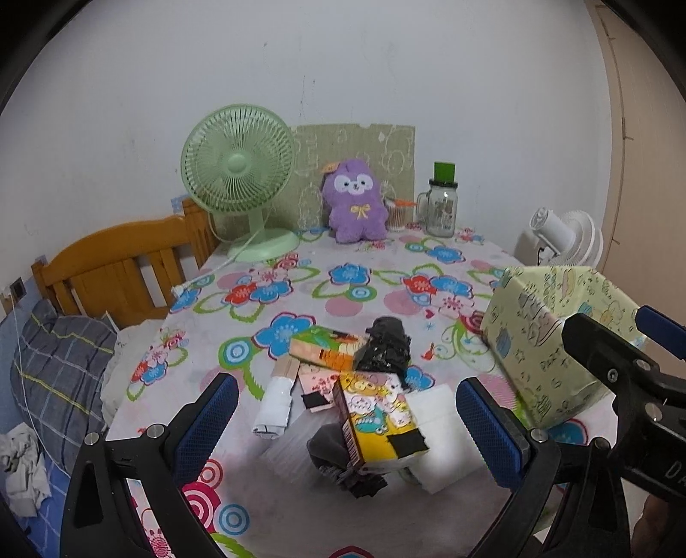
<question>Tell me how far into the scene point (x=121, y=262) sits, measured from the camera.
Options: 60.0 cm | 19.0 cm | 33.8 cm | 10.7 cm</question>
<answer>60.0 cm</answer>
<question>Can you tell how far point (x=261, y=482) is from the camera?
Options: 24.9 cm | 17.1 cm</question>
<answer>17.1 cm</answer>
<question>How far does the camera sit from point (x=408, y=266)?
Options: 48.4 cm | 19.6 cm | 12.5 cm | 30.8 cm</question>
<answer>48.4 cm</answer>
<question>What's the depth to point (x=478, y=343)?
Options: 42.2 cm | 30.0 cm | 15.1 cm | 21.3 cm</question>
<answer>30.0 cm</answer>
